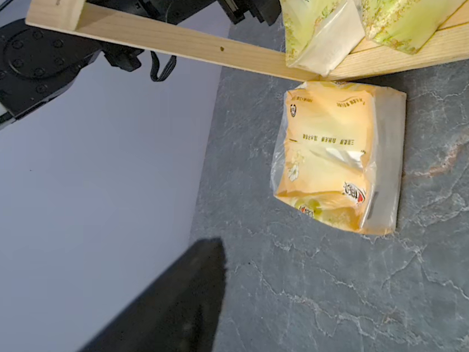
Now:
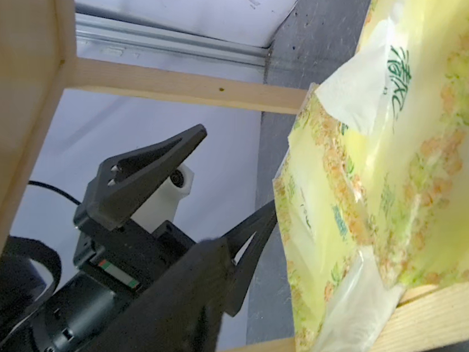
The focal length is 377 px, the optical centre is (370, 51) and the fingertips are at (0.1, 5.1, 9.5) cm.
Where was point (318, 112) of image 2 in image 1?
out of view
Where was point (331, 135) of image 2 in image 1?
out of view
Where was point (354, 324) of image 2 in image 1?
[328, 45]
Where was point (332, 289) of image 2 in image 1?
[321, 19]
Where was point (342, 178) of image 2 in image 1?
out of view
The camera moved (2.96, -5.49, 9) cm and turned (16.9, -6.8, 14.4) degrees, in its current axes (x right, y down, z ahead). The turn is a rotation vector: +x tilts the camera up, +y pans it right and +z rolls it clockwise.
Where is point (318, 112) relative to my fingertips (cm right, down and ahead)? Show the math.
Match in image 1: out of view, so can't triangulate
Depth by eye: about 24.0 cm
Right of the camera: about -3.3 cm
Down from the camera: about 3.6 cm
From the fingertips = (right, down, depth) - fingertips = (-3.3, 3.6, 24.0) - (0.1, 5.1, 9.5) = (-3.4, -1.5, 14.5) cm
Is that point where the fingertips would close? no
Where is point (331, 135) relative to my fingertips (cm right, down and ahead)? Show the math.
Match in image 1: out of view, so can't triangulate
Depth by eye: about 21.2 cm
Right of the camera: about -2.2 cm
Down from the camera: about 4.4 cm
From the fingertips = (right, down, depth) - fingertips = (-2.2, 4.4, 21.2) - (0.1, 5.1, 9.5) = (-2.3, -0.7, 11.7) cm
Is that point where the fingertips would close? no
